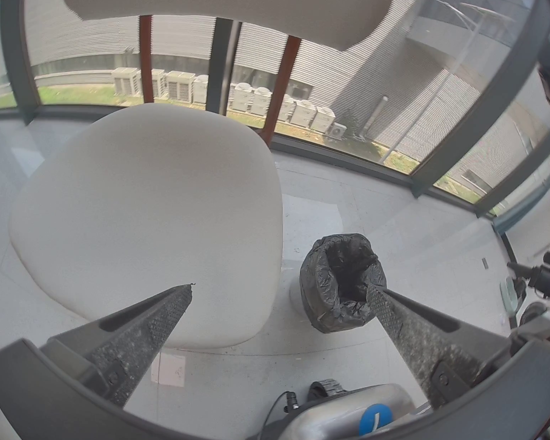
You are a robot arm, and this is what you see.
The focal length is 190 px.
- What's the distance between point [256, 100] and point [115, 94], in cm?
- It comes to 82 cm.
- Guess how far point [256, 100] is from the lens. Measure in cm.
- Approximately 82 cm.
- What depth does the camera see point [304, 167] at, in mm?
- It's roughly 1006 mm from the lens.
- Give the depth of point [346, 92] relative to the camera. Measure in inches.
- Roughly 30 in from the viewpoint.
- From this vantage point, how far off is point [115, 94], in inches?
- Maybe 27 in.
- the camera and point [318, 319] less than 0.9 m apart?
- Yes
